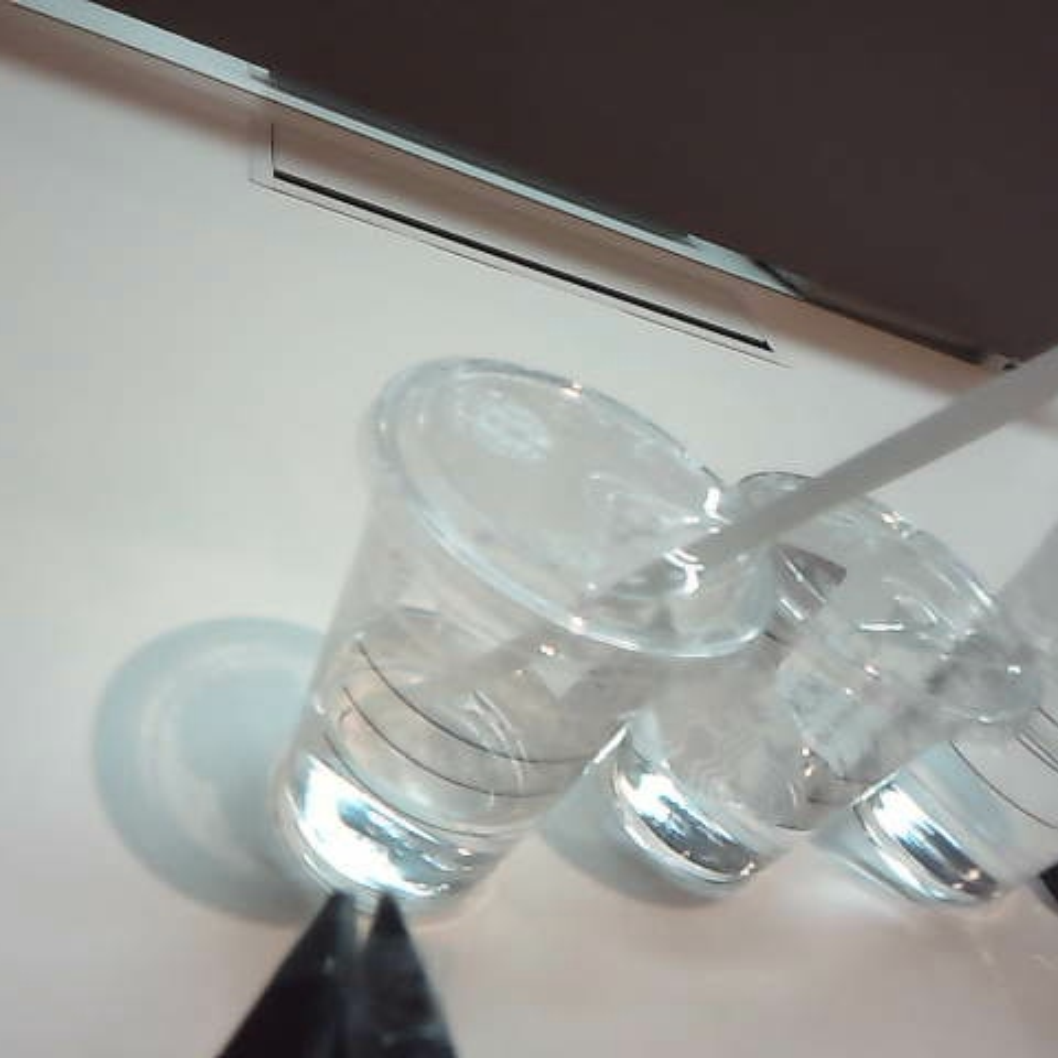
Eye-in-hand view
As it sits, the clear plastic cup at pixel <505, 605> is 13 cm tall.
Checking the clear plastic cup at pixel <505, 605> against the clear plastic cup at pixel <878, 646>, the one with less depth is the clear plastic cup at pixel <505, 605>.
